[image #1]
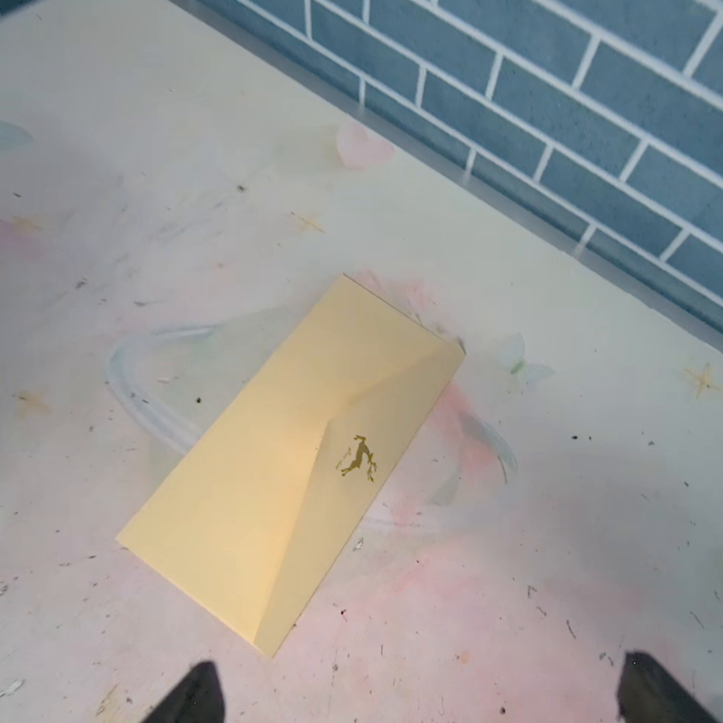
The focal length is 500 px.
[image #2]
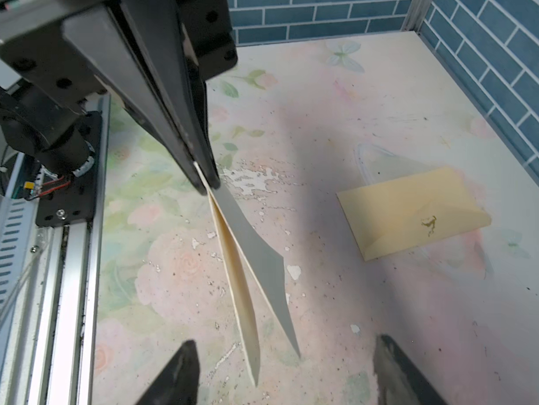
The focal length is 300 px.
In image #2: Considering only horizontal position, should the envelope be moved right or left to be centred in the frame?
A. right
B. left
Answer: B. left
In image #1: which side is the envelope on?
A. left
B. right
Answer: A. left
